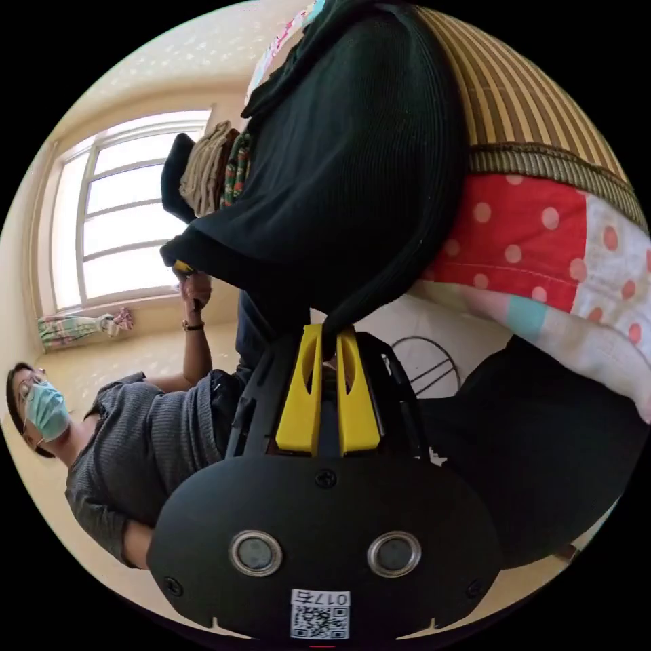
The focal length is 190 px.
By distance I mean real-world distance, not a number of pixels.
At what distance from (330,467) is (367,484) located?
1.2cm

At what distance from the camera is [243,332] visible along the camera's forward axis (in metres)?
0.513

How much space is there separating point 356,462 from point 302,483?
0.65 inches

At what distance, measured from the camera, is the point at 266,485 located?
4.1 cm

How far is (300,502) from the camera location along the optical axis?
3.8 cm

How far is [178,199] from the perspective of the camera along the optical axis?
1.471ft

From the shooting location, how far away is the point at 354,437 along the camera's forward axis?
0.061 metres

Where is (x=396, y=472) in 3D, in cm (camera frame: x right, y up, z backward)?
(2.0, -4.1, -4.4)

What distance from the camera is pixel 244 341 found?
50.5cm

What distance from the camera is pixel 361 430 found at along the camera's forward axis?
6.3 cm

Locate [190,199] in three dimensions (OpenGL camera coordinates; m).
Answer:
(-0.478, 0.465, -0.473)

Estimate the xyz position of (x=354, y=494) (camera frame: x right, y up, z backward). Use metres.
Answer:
(0.007, -0.044, -0.040)

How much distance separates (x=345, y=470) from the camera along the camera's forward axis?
4.6cm

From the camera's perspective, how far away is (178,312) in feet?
5.659

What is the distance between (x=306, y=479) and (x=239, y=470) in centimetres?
2.0
